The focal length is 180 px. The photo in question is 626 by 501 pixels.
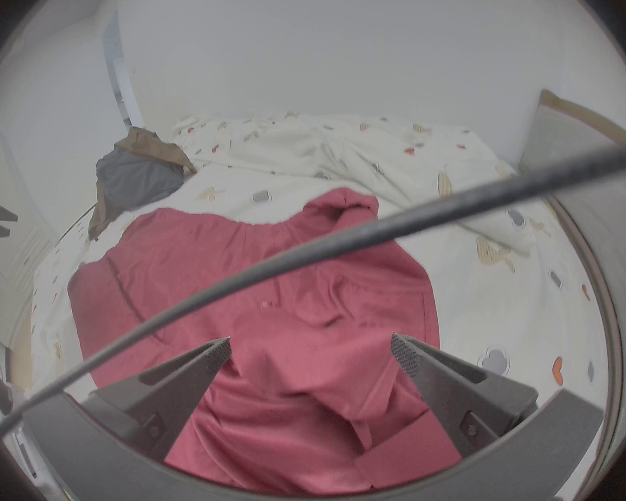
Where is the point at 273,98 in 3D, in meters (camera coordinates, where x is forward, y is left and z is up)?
(0.779, 0.209, 0.801)

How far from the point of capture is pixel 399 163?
316 millimetres

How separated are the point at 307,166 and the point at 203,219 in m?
0.27

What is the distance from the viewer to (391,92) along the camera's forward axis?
1.924ft

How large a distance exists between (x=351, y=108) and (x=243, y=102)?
0.62 meters

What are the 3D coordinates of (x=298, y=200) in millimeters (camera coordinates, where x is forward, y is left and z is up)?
(350, 28, 99)

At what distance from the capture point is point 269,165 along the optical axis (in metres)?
0.47

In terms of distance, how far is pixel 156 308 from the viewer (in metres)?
0.19

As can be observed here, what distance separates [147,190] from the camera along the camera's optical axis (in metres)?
0.41

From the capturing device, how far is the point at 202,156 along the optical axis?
672mm

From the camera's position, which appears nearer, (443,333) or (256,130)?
(443,333)

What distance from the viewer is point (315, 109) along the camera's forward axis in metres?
0.75

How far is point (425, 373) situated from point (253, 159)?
1.935ft

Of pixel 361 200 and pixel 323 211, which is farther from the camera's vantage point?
pixel 323 211

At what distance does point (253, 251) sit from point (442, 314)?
256 millimetres

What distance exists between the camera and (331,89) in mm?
665

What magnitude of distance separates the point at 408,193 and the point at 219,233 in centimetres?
33.2

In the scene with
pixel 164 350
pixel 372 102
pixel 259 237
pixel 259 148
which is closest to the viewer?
pixel 164 350

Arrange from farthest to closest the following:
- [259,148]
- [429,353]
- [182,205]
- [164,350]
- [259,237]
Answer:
[259,148] → [182,205] → [259,237] → [164,350] → [429,353]

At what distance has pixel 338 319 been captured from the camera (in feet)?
0.58

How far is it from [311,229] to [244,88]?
1096 mm

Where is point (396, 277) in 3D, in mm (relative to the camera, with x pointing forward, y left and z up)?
(196, -96, -31)

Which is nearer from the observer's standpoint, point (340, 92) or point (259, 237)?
point (259, 237)
